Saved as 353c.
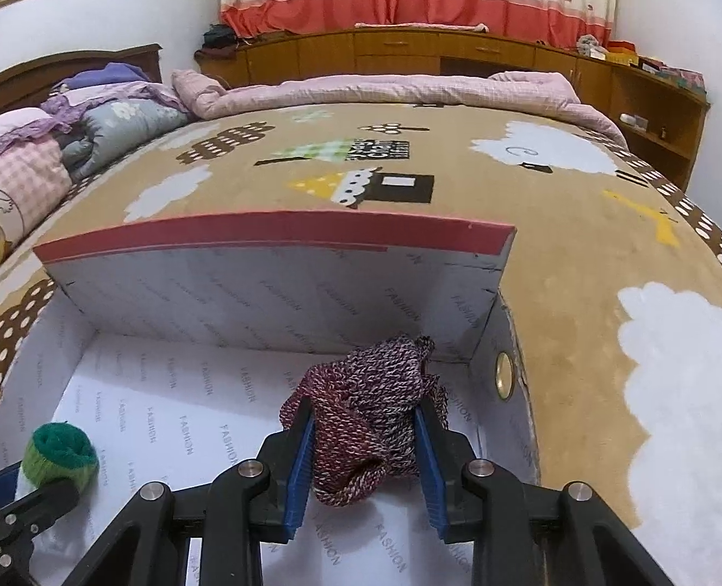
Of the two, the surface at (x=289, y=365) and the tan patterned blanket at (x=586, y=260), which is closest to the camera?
surface at (x=289, y=365)

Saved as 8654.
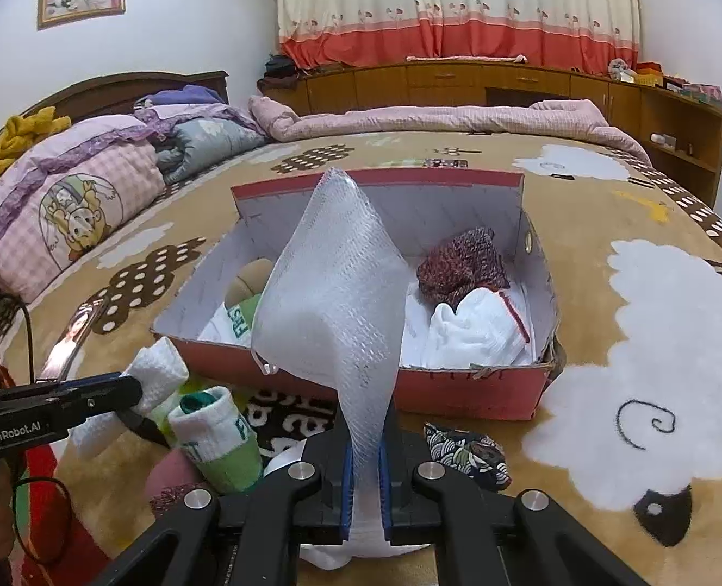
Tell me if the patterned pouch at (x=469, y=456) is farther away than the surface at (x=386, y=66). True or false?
False

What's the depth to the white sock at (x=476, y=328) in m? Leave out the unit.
0.185

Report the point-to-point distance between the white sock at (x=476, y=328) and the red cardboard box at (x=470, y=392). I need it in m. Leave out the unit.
0.040

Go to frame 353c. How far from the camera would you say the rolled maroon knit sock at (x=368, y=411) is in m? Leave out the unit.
0.104

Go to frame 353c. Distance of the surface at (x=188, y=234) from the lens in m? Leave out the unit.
0.124

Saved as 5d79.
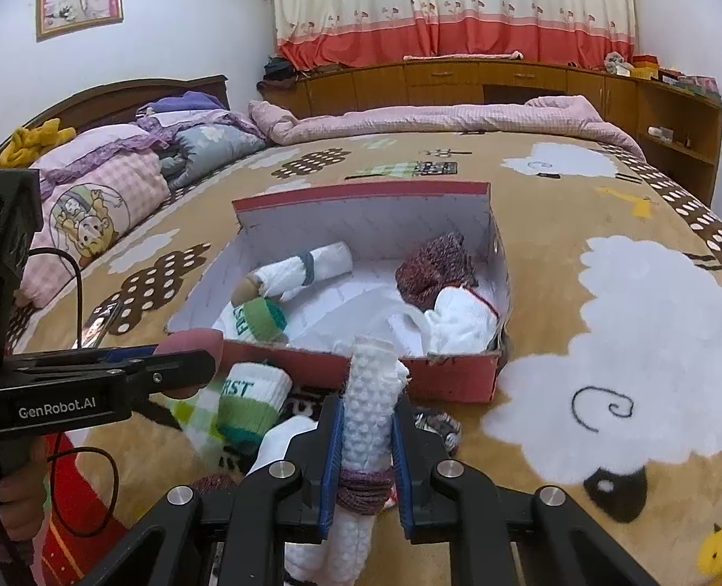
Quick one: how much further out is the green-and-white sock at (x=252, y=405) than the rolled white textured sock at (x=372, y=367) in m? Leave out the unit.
0.084

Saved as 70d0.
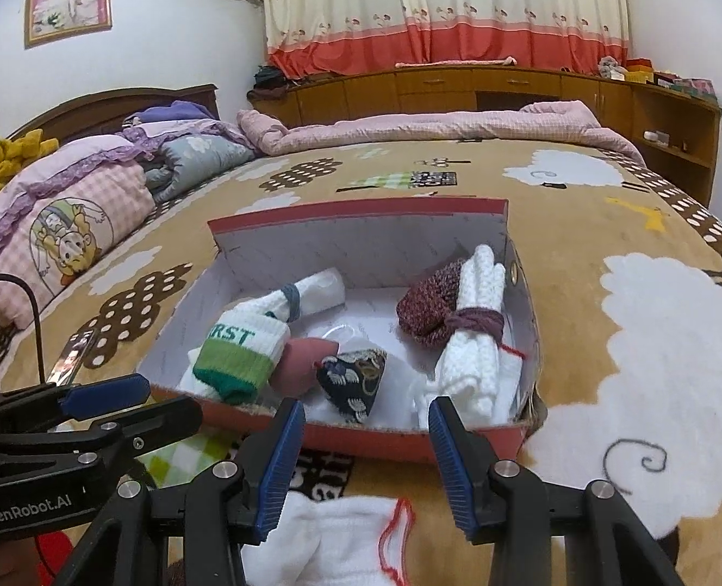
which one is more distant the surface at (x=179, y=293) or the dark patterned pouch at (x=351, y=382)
surface at (x=179, y=293)

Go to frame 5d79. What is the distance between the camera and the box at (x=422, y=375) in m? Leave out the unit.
0.201

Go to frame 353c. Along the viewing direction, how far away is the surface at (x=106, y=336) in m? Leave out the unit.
0.200

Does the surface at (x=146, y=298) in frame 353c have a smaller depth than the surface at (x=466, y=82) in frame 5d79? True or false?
True

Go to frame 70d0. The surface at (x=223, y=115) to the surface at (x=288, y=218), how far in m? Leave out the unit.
2.348

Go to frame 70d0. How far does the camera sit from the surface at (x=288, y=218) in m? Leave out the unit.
0.284

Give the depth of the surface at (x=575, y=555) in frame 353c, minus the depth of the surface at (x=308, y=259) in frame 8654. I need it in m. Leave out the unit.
-0.075

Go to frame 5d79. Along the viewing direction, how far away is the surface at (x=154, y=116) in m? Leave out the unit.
0.998

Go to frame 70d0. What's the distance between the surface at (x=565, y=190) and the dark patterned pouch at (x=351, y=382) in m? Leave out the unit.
0.525

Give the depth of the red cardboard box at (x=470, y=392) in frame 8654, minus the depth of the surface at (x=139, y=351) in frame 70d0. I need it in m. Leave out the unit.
-0.149

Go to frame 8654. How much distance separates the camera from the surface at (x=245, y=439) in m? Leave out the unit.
0.150

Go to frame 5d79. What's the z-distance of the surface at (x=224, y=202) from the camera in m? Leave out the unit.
0.763

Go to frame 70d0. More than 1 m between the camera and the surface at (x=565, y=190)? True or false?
False

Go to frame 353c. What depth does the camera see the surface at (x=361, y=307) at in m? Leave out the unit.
0.142

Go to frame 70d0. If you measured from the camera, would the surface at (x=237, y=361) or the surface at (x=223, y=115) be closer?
surface at (x=237, y=361)

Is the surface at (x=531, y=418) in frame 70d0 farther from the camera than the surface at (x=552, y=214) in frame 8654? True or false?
False

